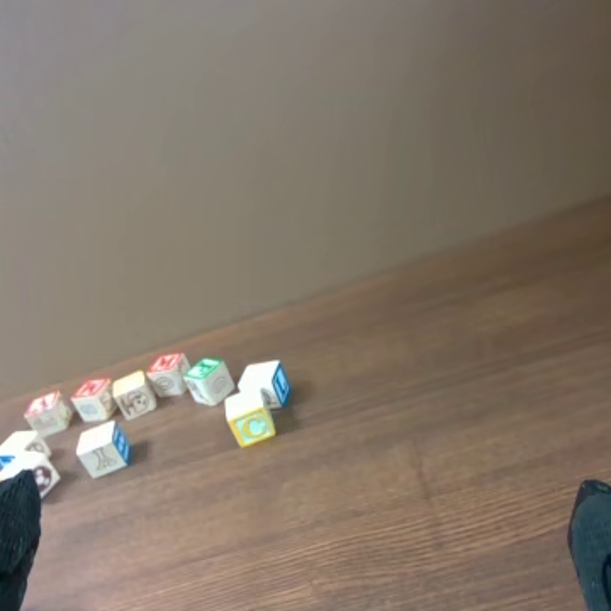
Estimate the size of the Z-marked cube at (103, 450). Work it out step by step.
Actual size ~ 3.8 cm
Edges: (93, 429), (114, 470)
Apparent size = sqrt((114 - 93)**2 + (470 - 429)**2) = 46 px
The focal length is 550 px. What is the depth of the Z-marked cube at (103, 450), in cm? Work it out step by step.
Depth = focal length * actual size / apparent size = 550 * 3.8 / 46 = 45.4 cm
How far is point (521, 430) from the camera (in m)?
0.350
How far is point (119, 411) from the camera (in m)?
0.539
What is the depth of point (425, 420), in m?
0.388
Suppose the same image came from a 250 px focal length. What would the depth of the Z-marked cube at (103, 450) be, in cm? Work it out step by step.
Depth = focal length * actual size / apparent size = 250 * 3.8 / 46 = 20.7 cm
